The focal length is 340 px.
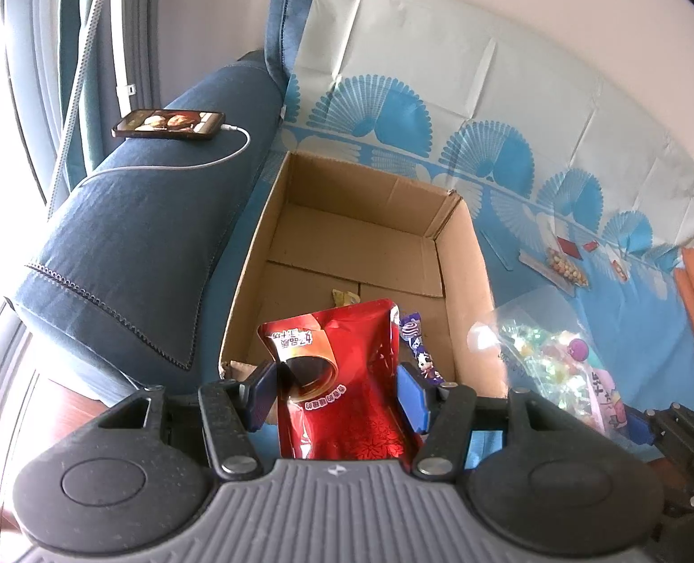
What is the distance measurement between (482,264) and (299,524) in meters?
0.41

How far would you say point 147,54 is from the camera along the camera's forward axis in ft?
2.22

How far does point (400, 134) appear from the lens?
2.218 ft

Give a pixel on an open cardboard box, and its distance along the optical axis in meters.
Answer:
(464, 274), 0.453 meters

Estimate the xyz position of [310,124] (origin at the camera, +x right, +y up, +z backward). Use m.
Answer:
(-0.076, 0.336, -0.657)

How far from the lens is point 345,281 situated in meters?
0.47

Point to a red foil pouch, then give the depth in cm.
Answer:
(348,391), 14.5 cm

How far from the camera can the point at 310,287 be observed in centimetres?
44.9

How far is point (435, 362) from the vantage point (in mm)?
424

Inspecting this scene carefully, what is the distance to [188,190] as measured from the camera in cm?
34.6

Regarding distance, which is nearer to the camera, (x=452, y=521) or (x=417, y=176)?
(x=452, y=521)

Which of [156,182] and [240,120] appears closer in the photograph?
[156,182]

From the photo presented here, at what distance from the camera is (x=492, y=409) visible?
0.09 meters

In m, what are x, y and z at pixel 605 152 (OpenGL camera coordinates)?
(0.715, 0.359, -0.663)

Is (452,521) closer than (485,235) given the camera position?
Yes

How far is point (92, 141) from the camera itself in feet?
2.02

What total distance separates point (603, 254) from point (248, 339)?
963 millimetres

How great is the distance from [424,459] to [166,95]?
3.811 ft

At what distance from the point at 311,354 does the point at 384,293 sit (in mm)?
332
